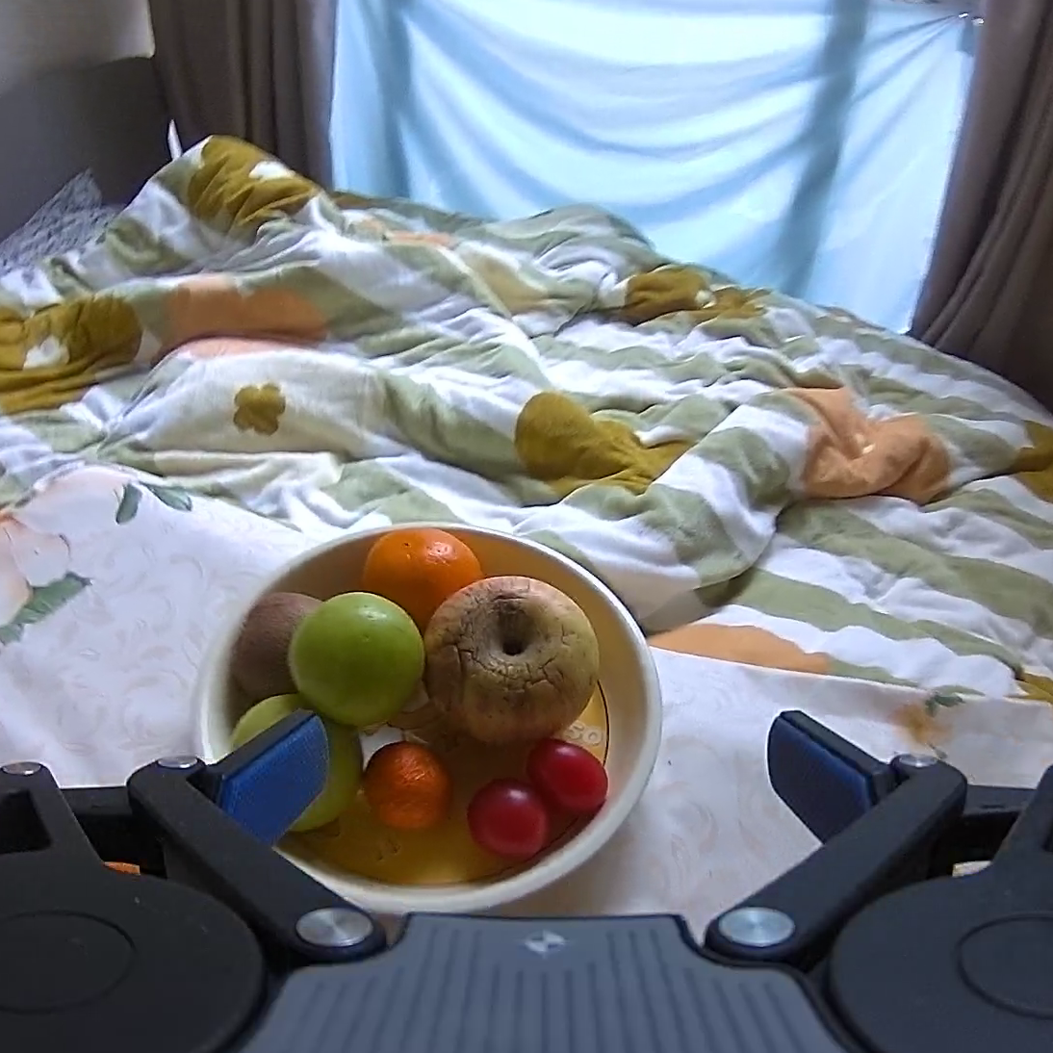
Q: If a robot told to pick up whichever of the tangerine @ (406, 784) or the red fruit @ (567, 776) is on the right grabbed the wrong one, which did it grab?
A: the tangerine
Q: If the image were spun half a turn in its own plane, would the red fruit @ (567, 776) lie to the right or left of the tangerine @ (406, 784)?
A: left
